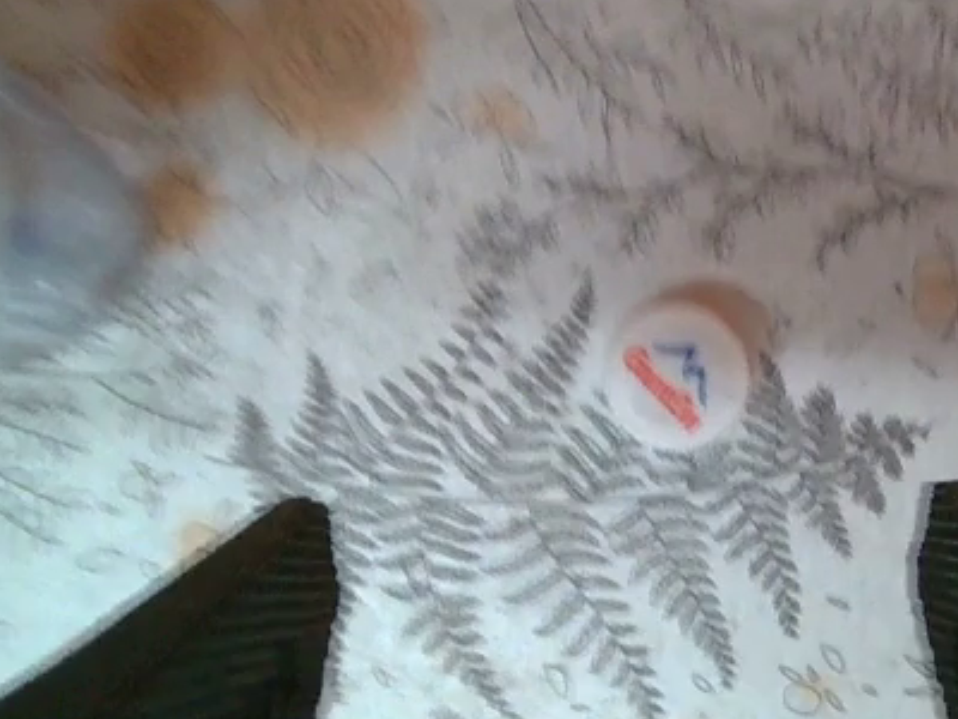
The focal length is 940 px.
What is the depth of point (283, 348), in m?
0.217
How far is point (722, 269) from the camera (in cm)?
21.2
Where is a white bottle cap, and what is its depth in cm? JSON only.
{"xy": [681, 367], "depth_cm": 19.8}
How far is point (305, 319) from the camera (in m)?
0.217
